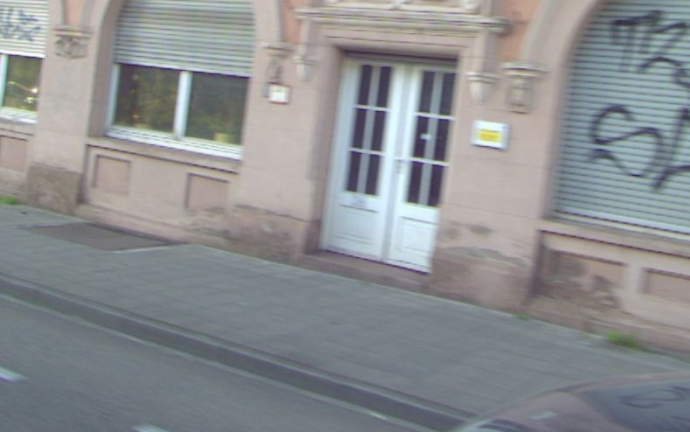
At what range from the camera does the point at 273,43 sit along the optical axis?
9501mm

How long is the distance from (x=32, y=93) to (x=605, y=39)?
8378 millimetres

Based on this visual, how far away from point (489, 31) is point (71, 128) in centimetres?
603

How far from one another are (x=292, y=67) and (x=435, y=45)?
1.77m

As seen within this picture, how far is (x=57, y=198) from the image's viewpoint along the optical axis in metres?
11.5

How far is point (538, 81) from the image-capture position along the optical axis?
7.85m

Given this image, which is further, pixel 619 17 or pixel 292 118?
pixel 292 118

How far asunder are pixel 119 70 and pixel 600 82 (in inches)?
254

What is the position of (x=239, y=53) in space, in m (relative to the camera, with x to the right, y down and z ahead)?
(-1.25, -1.85, 10.16)

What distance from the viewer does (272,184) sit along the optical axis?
957 cm

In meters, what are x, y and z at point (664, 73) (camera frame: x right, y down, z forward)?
(2.83, -1.20, 7.49)

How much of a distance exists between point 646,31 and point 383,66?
2824 millimetres

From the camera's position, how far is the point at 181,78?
10.7m

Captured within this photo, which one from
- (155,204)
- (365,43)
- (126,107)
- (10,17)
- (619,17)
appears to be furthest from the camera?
(10,17)

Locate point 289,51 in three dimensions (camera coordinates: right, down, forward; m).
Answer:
(-0.61, -1.74, 9.39)

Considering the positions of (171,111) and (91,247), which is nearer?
(91,247)

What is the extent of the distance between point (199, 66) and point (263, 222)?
226 centimetres

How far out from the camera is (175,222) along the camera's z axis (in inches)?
411

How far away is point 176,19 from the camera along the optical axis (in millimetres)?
10649

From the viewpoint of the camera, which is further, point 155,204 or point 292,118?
point 155,204

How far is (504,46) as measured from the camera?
804cm

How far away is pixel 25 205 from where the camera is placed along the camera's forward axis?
38.7ft

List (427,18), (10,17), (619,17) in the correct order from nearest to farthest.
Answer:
(619,17) → (427,18) → (10,17)
